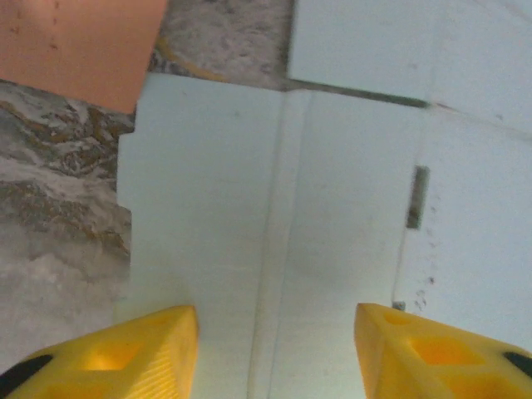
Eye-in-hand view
Question: How far forward, along the gripper's axis, is the paper box at pixel x=332, y=209 from the tips of the jaws?
Answer: 2.1 centimeters

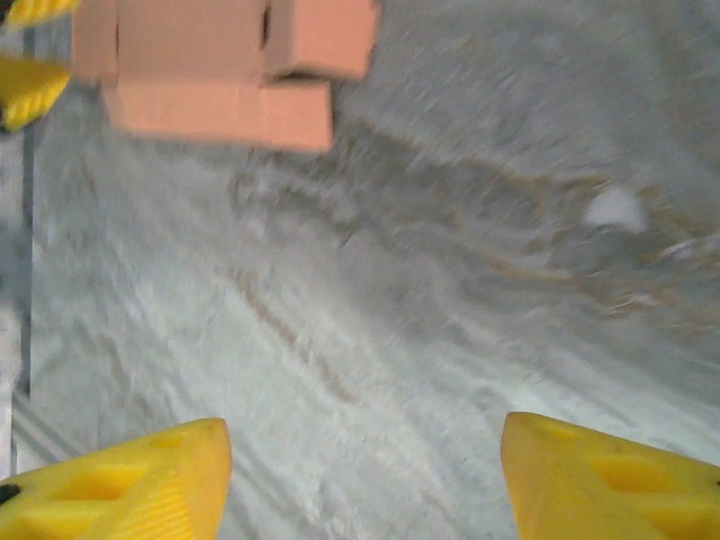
Question: How far forward, along the gripper's axis, is the cardboard at pixel x=226, y=69 from the tips of the jaws?
Answer: 22.0 centimeters

